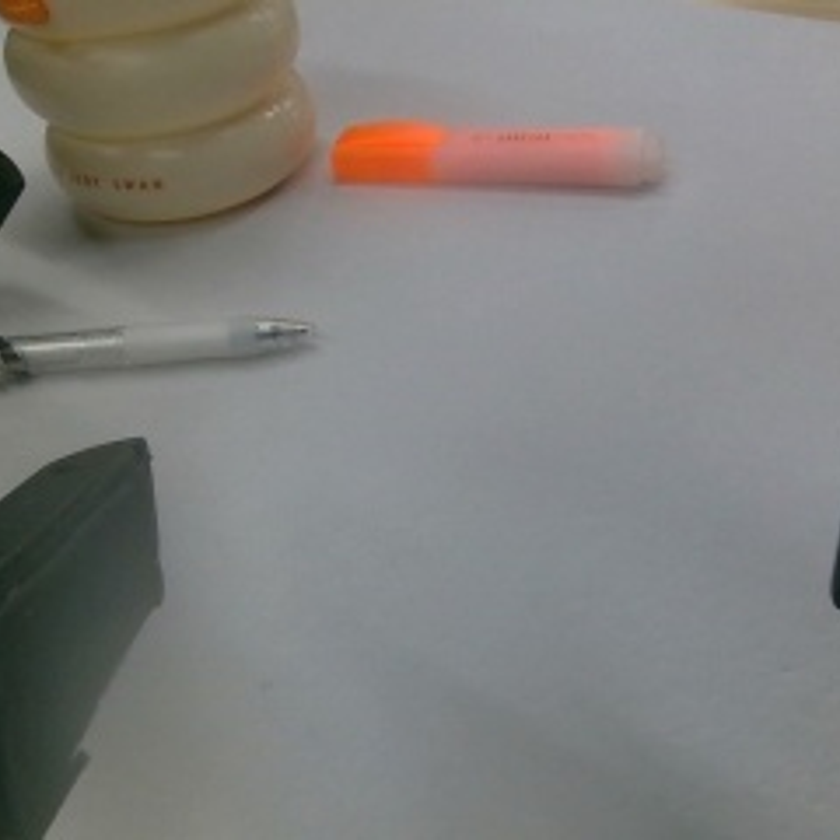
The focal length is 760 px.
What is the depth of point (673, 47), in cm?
35.5
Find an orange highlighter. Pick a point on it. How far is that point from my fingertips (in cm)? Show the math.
Where the fingertips would meet: pixel (486, 463), depth ≈ 11.2 cm
Orange highlighter: pixel (386, 152), depth ≈ 27.9 cm
Forward = object depth - fingertip depth = 27.9 - 11.2 = 16.7 cm
Right of the fingertips ≈ -2.3 cm
Down from the fingertips ≈ -10.4 cm
Distance = √(forward² + right² + down²) = √(16.7² + (-2.3)² + (-10.4)²) = 19.8 cm
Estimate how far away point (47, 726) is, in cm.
6.7
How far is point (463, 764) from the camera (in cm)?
13.2
